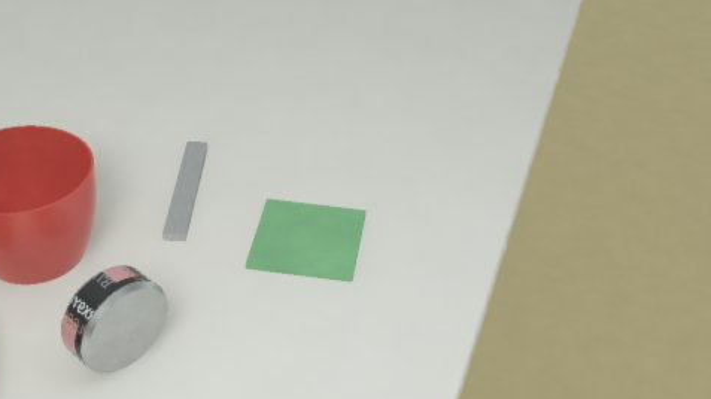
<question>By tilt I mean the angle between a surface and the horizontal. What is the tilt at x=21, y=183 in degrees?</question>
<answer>77°.</answer>
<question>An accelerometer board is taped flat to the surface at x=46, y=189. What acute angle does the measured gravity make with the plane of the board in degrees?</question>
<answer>16°.</answer>
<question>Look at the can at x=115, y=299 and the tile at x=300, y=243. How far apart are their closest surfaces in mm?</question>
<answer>108 millimeters.</answer>
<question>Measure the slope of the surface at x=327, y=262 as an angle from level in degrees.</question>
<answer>0°.</answer>
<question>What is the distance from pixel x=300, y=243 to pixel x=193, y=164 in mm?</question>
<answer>162 millimeters.</answer>
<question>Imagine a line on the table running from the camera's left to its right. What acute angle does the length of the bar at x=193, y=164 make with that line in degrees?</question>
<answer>89°.</answer>
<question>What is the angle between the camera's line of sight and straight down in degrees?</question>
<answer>52°.</answer>
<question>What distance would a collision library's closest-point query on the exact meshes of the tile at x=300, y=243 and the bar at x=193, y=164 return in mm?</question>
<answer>64 millimeters.</answer>
